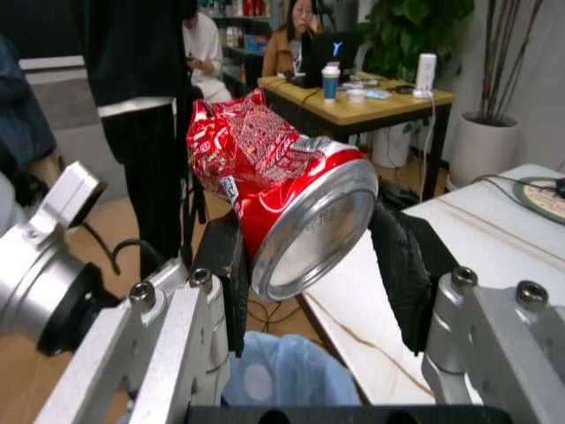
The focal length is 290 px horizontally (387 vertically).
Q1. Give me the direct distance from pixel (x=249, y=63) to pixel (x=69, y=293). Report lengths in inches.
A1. Roughly 100.9 in.

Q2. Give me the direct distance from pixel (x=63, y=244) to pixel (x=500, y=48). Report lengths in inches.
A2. Roughly 105.3 in.

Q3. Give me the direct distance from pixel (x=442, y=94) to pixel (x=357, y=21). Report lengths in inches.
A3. Roughly 66.3 in.

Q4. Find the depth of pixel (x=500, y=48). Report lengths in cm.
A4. Roughly 203.4 cm.

